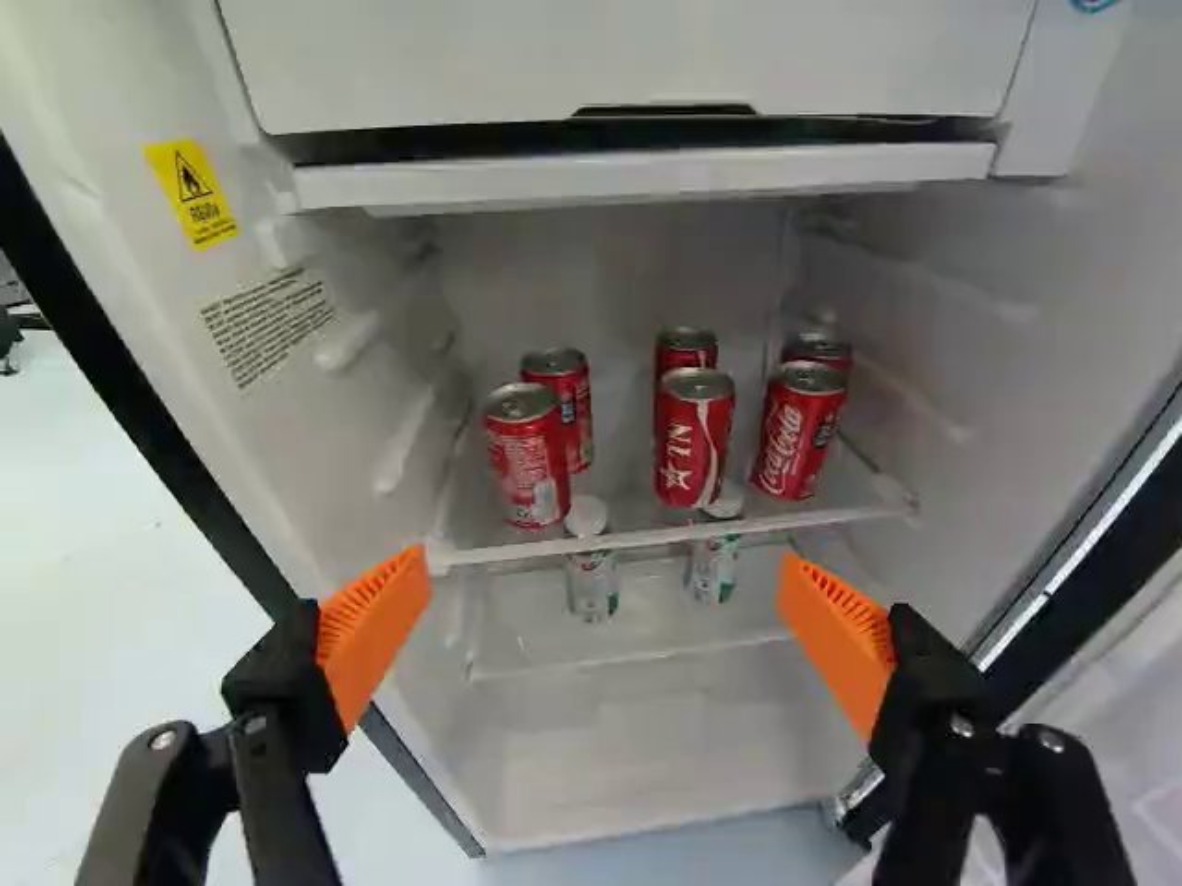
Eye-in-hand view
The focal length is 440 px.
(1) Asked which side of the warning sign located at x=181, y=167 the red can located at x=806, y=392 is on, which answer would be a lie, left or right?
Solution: Left.
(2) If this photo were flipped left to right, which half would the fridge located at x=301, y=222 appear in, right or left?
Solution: Right.
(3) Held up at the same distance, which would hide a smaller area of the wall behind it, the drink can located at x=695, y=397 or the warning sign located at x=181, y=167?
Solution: The warning sign.
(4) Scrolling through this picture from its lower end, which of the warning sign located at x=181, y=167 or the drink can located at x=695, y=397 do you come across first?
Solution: The drink can.
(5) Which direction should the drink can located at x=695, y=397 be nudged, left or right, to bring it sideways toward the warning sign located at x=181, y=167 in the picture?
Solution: Left.
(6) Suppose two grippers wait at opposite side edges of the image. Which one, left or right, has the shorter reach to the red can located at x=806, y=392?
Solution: Right.
